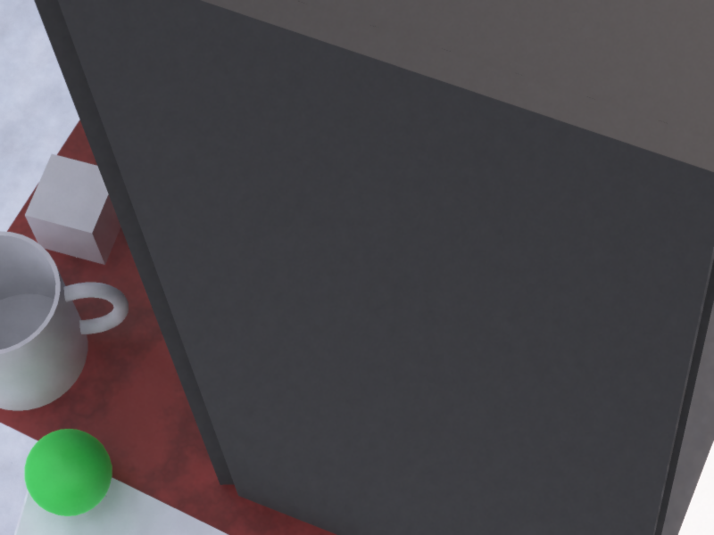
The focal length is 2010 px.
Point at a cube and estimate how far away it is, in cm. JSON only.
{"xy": [73, 210], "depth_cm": 137.0}
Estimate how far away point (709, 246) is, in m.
0.747
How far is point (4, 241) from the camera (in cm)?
132.1
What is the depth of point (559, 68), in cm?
72.0
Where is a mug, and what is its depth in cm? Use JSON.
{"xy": [60, 335], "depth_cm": 131.1}
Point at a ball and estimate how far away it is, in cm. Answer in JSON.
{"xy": [68, 472], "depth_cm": 128.2}
